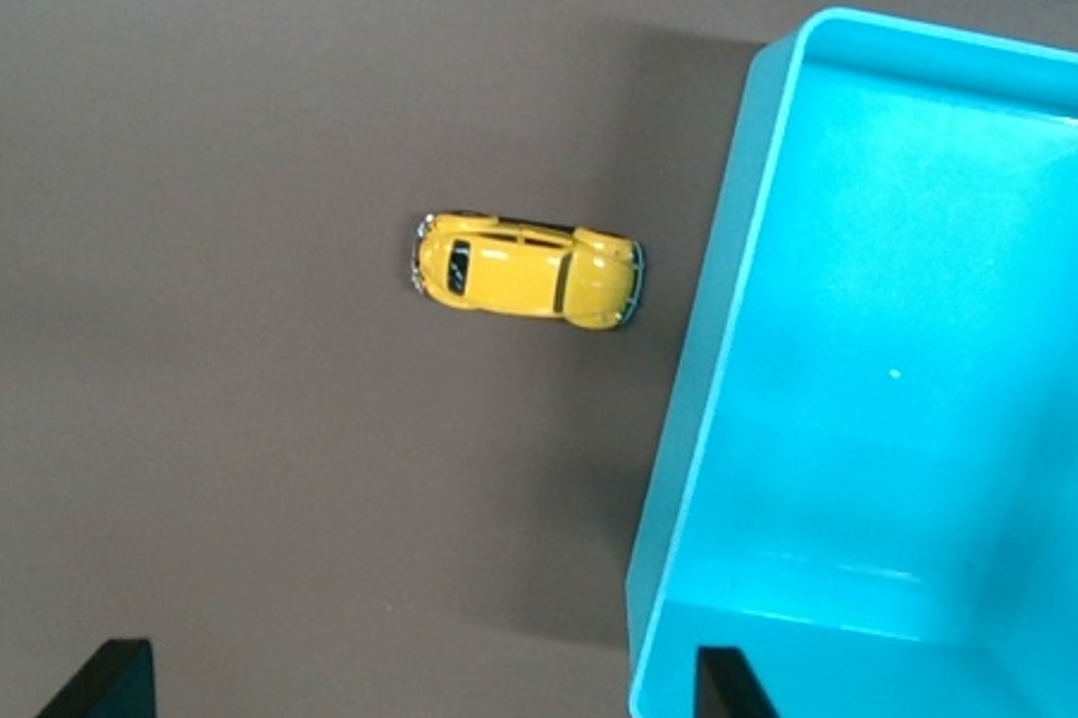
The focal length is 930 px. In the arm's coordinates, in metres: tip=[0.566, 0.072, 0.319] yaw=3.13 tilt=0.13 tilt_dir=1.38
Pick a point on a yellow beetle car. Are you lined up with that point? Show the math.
Yellow beetle car: at (475, 261)
Spot straight below the gripper: (477, 315)
Offset right in the picture: about 0.000 m
Offset up in the picture: about 0.027 m
Picture right, in the arm's axes = (cos(yaw), sin(yaw)) = (cos(3.13), sin(3.13)) = (-1.000, 0.012)
Picture up, in the arm's axes = (-sin(yaw), cos(yaw)) = (-0.012, -1.000)
Move = offset right * picture right + offset up * picture up = 0.000 * (-1.000, 0.012) + 0.027 * (-0.012, -1.000) = (0.000, -0.027) m
Target = tip + move = (0.566, 0.072) + (0.000, -0.027) = (0.566, 0.045) m
Length of the move = sqrt(0.000^2 + (-0.027)^2) = 0.027 m
Lined up (within 0.02 m)? 0.027 >= 0.02, so no
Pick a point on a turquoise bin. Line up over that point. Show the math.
Turquoise bin: at (952, 483)
Spot straight below the gripper: (477, 315)
Offset right in the picture: about 0.249 m
Offset up in the picture: about -0.101 m
Picture right, in the arm's axes = (cos(yaw), sin(yaw)) = (cos(3.13), sin(3.13)) = (-1.000, 0.012)
Picture up, in the arm's axes = (-sin(yaw), cos(yaw)) = (-0.012, -1.000)
Move = offset right * picture right + offset up * picture up = 0.249 * (-1.000, 0.012) + (-0.101) * (-0.012, -1.000) = (-0.248, 0.104) m
Target = tip + move = (0.566, 0.072) + (-0.248, 0.104) = (0.318, 0.176) m
Length of the move = sqrt((-0.248)^2 + 0.104^2) = 0.269 m
Lined up before the move (within 0.02 m)? 0.269 >= 0.02, so no
